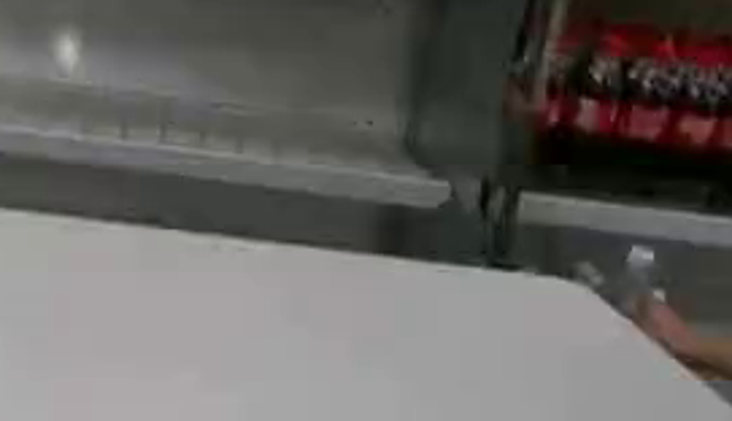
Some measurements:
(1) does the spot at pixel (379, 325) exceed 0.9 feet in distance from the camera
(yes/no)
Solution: Yes
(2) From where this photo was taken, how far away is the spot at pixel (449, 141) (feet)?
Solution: 4.7
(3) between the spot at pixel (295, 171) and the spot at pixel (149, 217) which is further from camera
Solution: spot at pixel (149, 217)
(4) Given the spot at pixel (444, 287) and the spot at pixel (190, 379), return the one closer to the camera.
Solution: spot at pixel (190, 379)
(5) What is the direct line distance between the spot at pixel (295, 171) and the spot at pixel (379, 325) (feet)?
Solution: 2.5
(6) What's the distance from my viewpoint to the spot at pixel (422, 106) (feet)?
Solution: 5.2
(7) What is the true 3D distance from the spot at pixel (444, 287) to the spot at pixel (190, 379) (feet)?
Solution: 0.9
